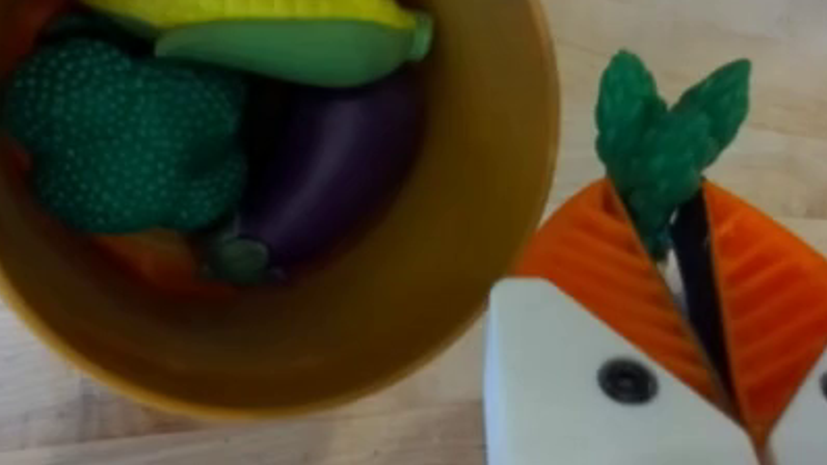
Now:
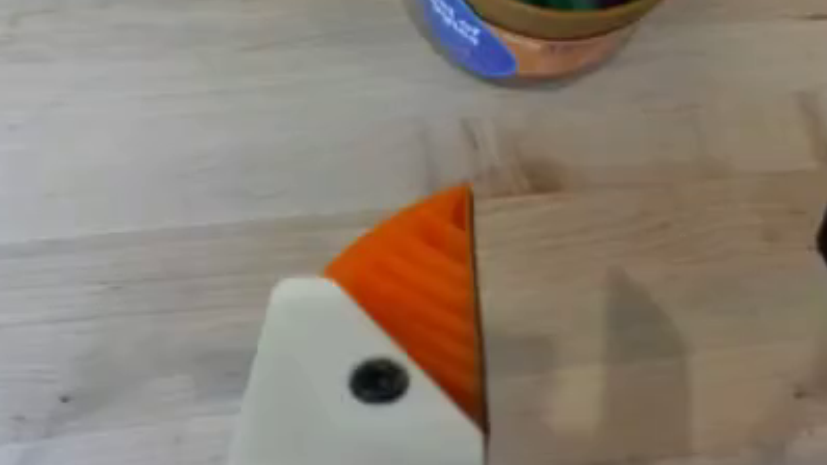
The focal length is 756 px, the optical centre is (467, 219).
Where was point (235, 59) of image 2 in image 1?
out of view
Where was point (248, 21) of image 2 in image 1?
out of view
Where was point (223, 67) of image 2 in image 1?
out of view
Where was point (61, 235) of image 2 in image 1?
out of view
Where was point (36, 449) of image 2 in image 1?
out of view
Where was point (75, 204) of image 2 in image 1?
out of view
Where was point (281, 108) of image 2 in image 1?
out of view
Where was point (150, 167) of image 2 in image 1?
out of view
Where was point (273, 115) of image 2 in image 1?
out of view
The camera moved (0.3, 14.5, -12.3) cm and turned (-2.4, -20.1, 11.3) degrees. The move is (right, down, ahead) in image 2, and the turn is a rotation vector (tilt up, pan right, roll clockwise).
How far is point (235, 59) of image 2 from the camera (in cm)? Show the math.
In image 1: out of view, so can't triangulate
Depth ≈ 32.4 cm
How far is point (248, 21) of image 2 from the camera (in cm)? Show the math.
In image 1: out of view, so can't triangulate
Depth ≈ 32.6 cm
